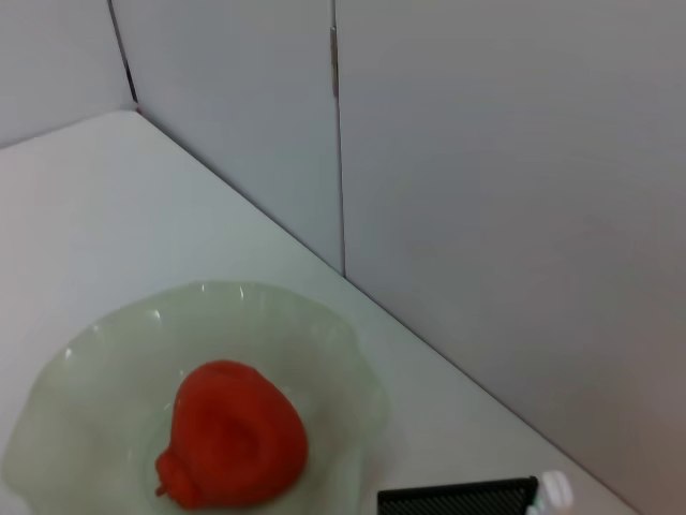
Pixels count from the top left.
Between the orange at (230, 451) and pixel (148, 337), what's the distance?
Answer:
11.7 cm
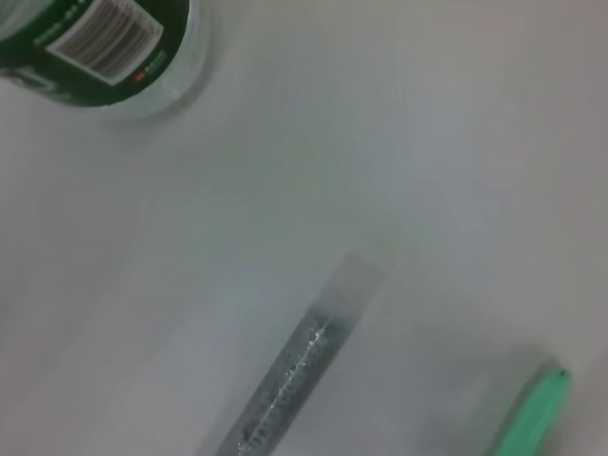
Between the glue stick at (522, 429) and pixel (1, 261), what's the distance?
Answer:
17.5 cm
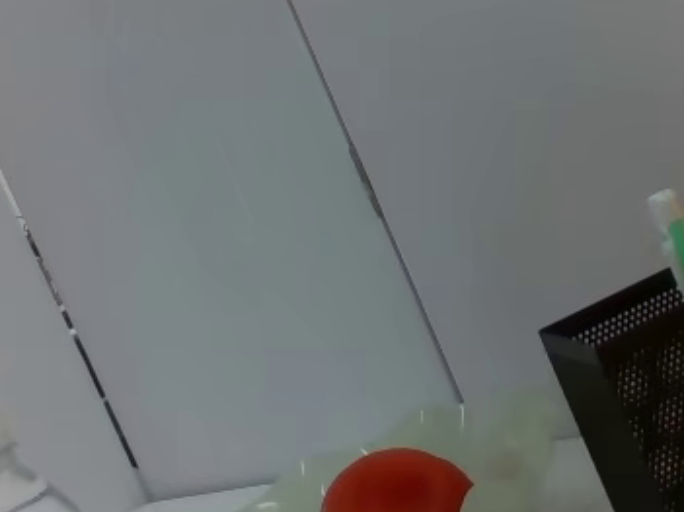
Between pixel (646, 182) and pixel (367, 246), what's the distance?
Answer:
21.4 cm
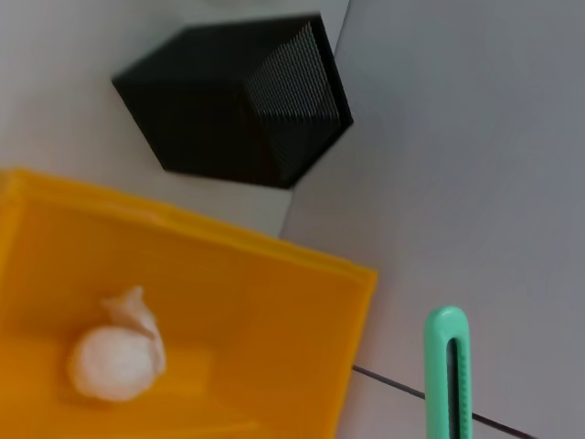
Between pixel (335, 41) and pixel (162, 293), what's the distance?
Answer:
26.4 cm
